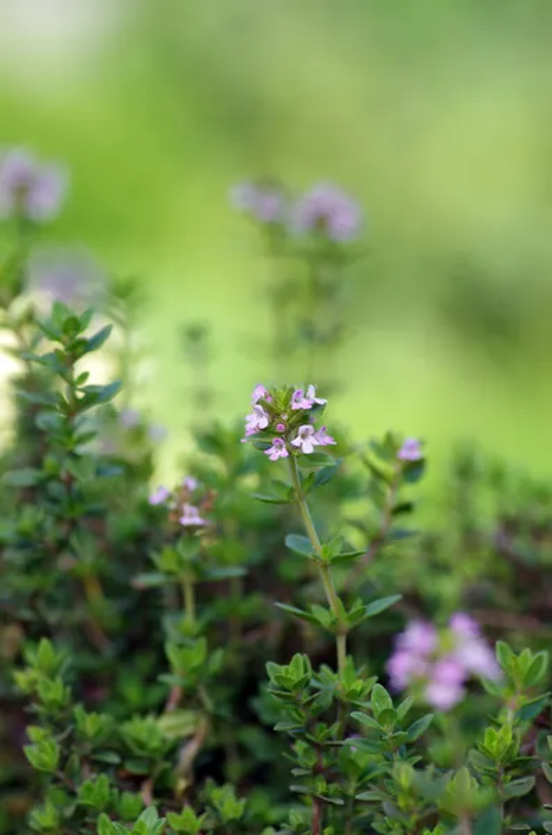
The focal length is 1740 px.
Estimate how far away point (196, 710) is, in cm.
29.1
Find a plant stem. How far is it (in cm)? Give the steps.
Pixel: (320, 564)
Opposite edges: (292, 455), (342, 675)
Size in pixels = sqrt((342 - 292)^2 + (675 - 455)^2) = 226 px
Actual size: about 3.4 cm
Distance = focal length * actual size / size in pixels = 1740 * 3.4 / 226 = 26.2 cm
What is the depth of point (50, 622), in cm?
31.0
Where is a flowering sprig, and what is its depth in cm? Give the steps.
Pixel: (441, 660)
Opposite edges: (388, 671), (490, 649)
Size in pixels = sqrt((490 - 388)^2 + (671 - 649)^2) = 104 px
Actual size: about 1.5 cm
Distance = focal length * actual size / size in pixels = 1740 * 1.5 / 104 = 25.1 cm
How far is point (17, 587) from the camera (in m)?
0.31
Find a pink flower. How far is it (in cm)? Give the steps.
Pixel: (328, 213)
Opposite edges: (296, 203), (360, 223)
Size in pixels = sqrt((360 - 296)^2 + (223 - 203)^2) = 67 px
Actual size: about 1.4 cm
Distance = focal length * actual size / size in pixels = 1740 * 1.4 / 67 = 36.4 cm
